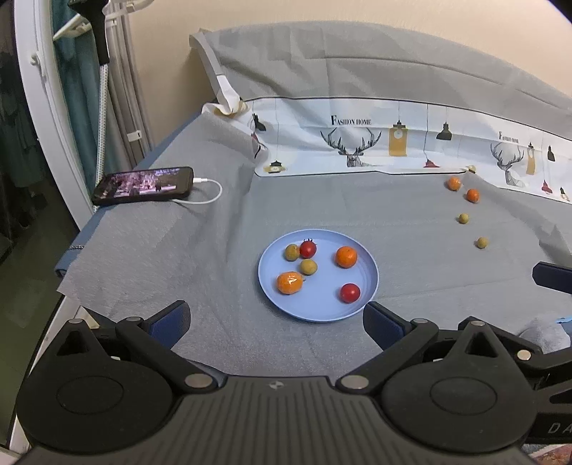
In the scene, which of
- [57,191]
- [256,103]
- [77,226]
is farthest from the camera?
[77,226]

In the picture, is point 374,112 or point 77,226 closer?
point 374,112

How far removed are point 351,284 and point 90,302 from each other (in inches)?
14.39

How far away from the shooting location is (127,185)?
36.0 centimetres

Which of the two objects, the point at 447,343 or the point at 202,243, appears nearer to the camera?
the point at 447,343

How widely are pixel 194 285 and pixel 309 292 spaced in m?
0.186

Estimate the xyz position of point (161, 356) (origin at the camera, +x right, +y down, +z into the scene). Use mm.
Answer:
(-35, 35, 69)

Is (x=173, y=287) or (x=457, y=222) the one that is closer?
(x=173, y=287)

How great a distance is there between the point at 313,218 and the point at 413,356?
20.16 inches

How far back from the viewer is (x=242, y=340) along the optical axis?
1.162 feet

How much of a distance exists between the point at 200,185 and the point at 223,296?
0.578 ft

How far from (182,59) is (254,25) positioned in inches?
13.62

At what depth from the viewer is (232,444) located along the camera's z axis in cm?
4.0

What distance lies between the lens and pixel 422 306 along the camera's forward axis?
39.4 centimetres

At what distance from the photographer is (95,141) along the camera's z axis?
0.706 metres

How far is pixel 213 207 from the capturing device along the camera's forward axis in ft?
1.425

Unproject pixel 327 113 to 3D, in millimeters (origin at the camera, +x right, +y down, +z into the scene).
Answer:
(142, -369, 715)

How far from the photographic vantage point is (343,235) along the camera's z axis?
0.490 metres

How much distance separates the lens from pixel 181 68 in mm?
819

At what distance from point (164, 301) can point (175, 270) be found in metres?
0.046

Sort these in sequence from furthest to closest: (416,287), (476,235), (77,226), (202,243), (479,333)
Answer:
(77,226) > (476,235) > (416,287) > (202,243) > (479,333)

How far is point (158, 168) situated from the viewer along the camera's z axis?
418 mm

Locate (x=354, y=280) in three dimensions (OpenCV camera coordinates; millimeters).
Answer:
(128, 70, 437)
